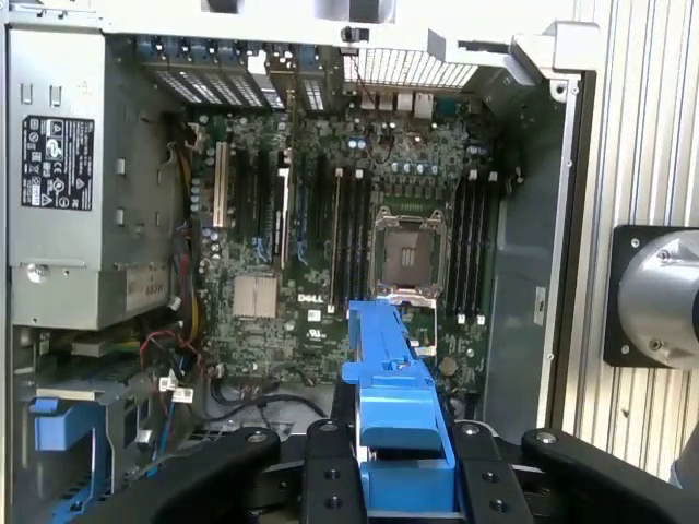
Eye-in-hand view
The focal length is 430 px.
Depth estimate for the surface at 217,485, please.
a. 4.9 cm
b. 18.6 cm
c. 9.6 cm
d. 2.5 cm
c
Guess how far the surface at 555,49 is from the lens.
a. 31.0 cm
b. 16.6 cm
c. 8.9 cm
a
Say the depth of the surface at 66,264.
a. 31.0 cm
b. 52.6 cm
a
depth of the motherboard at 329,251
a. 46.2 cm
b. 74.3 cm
a
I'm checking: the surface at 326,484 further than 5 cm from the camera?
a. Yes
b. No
a
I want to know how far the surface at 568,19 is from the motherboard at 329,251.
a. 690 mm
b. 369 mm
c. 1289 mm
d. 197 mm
b
